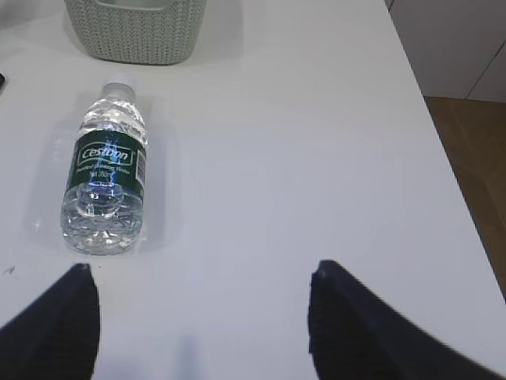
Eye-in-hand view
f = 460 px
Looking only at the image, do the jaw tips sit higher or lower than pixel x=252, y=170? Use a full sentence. The jaw tips are lower in the image.
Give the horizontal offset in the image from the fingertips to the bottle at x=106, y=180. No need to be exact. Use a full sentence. To line the gripper up with the bottle at x=106, y=180, it needs to move 7 cm left.
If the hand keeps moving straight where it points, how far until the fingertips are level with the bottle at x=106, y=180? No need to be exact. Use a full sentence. Projected onto the approach axis, the distance from the fingertips to the bottle at x=106, y=180 comes to 21 cm.
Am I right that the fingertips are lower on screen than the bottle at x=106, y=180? Yes.
